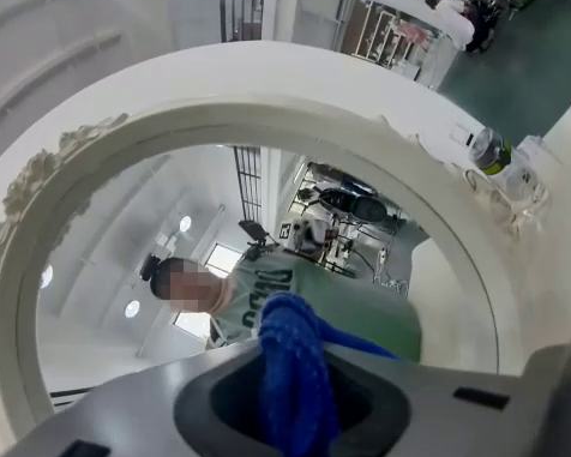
Input: Is it the case that the spot at pixel x=300, y=282 lies farther from the camera than the blue knitted cloth located at x=293, y=352? (yes/no)
Output: yes
Input: Based on this photo, what's the distance between the spot at pixel x=312, y=120 and the blue knitted cloth located at x=293, y=352? Answer in centimetres.
Output: 24.1cm
Input: Could you check which is nearer to the camera, the spot at pixel x=296, y=270 or the spot at pixel x=144, y=157?
Output: the spot at pixel x=144, y=157
Input: Say the depth of the spot at pixel x=172, y=107. Answer in centimetres.
Output: 19.9cm
Input: Find the distance between the spot at pixel x=240, y=284 and the camera. Answer in centimetres.
Output: 62.1cm
Input: I want to know how far the spot at pixel x=312, y=120 is from the camera. Answer in centimetres.
Output: 21.3cm
